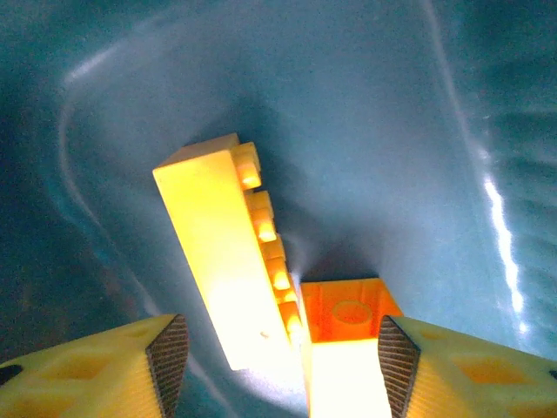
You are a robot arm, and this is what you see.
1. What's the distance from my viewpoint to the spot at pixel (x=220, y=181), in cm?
It's about 8.9 cm away.
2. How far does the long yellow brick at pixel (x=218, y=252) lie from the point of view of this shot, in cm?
The camera is 9.5 cm from the long yellow brick at pixel (x=218, y=252).
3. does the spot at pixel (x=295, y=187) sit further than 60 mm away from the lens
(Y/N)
Y
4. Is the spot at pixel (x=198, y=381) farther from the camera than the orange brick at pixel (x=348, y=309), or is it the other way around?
The spot at pixel (x=198, y=381) is deeper.
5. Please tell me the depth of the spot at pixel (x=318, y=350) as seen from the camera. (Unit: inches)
4.0 in.
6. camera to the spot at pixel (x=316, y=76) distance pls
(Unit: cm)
The depth is 10.5 cm.
